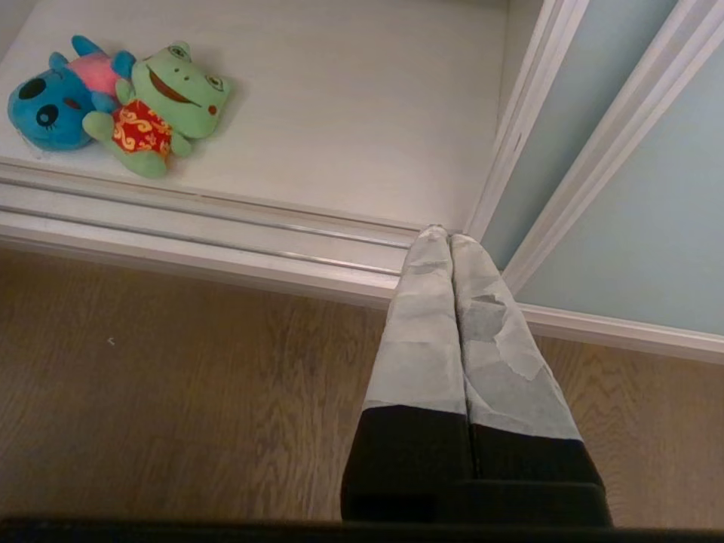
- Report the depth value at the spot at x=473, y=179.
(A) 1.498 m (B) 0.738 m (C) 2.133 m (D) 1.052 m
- (B) 0.738 m
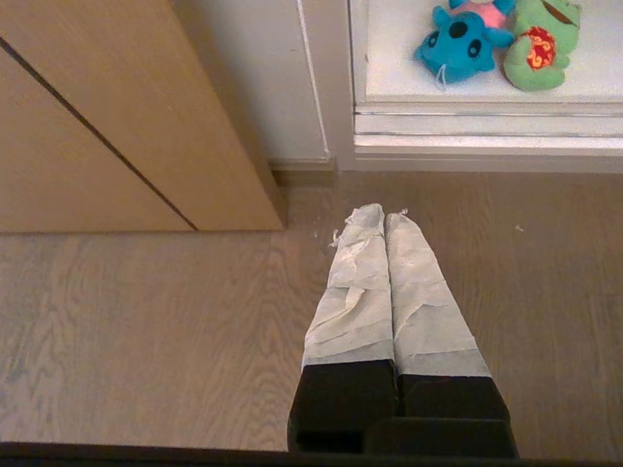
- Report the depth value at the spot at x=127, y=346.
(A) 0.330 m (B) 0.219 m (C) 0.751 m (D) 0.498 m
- (C) 0.751 m
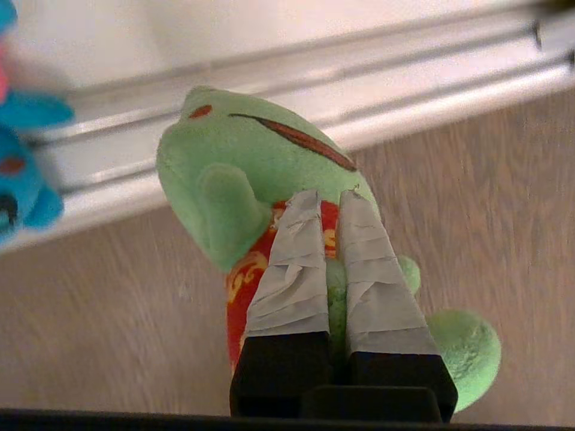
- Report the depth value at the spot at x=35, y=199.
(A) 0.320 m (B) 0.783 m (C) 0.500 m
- (A) 0.320 m
